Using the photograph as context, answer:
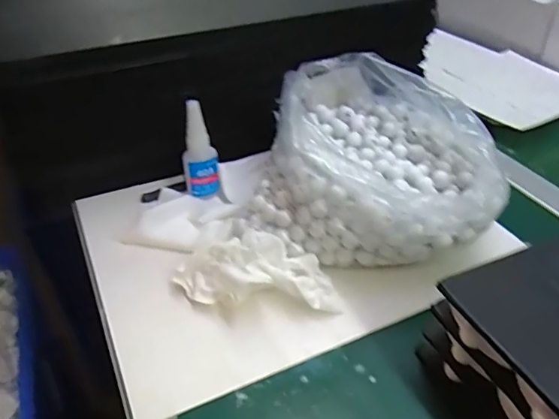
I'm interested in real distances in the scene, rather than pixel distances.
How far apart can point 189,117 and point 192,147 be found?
0.037m

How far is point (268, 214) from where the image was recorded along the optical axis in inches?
18.35

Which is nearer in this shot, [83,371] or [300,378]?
[300,378]

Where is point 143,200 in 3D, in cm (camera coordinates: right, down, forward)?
(-14.7, -0.9, 54.1)

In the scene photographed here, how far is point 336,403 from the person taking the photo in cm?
35.6

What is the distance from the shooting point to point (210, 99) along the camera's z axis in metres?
0.547

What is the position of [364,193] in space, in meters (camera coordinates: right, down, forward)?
(0.067, -0.013, 0.397)

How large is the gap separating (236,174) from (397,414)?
323mm

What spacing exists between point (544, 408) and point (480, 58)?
2.125ft

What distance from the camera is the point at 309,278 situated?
1.377 feet

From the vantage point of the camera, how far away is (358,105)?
574 millimetres

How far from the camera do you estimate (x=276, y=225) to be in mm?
457

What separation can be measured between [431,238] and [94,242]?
1.033ft

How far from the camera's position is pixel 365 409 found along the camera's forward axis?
352 mm

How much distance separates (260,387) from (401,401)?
0.102 meters

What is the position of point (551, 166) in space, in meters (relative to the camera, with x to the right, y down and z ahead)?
(0.331, -0.053, 0.611)

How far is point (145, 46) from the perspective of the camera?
1.556ft

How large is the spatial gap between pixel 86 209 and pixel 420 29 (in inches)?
17.18

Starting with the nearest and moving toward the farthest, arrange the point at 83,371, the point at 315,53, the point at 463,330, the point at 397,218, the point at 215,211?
1. the point at 463,330
2. the point at 397,218
3. the point at 215,211
4. the point at 315,53
5. the point at 83,371

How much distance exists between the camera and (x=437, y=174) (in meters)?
0.464

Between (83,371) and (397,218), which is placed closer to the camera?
(397,218)

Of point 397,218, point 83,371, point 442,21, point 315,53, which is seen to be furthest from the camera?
point 442,21
